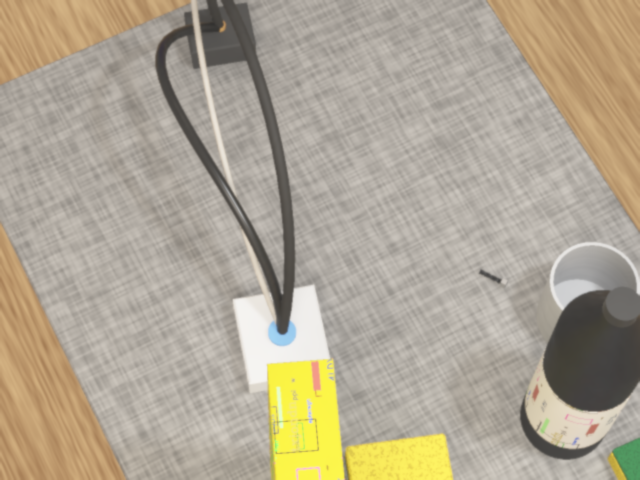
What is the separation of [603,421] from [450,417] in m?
0.18

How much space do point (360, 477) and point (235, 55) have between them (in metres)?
0.49

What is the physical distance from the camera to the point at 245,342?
158.3 cm

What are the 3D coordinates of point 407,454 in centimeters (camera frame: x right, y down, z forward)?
(8.5, 20.8, 154.1)

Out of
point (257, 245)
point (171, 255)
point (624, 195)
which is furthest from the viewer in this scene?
point (624, 195)

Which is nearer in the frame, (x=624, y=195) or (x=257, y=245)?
(x=257, y=245)

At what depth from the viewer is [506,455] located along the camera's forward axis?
1575 mm

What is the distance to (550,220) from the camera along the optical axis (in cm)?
167.9

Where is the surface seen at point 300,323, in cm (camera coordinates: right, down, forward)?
(-2.0, 8.4, 159.3)

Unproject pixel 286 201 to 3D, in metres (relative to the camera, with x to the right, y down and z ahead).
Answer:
(-0.031, -0.036, 1.480)

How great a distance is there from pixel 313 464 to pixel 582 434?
347mm

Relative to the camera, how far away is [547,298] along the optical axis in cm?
156.7

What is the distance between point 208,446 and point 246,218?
0.768ft

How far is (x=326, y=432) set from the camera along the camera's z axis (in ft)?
4.16

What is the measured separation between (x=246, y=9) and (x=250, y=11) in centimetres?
4.3

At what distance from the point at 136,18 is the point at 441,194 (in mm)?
1177

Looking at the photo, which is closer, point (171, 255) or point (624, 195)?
point (171, 255)

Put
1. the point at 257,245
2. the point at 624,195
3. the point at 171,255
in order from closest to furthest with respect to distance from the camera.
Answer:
the point at 257,245
the point at 171,255
the point at 624,195

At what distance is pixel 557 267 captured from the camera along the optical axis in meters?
1.58

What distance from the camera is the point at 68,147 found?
5.586ft

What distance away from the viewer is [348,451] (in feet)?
5.06

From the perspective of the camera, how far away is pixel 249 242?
1.53 m
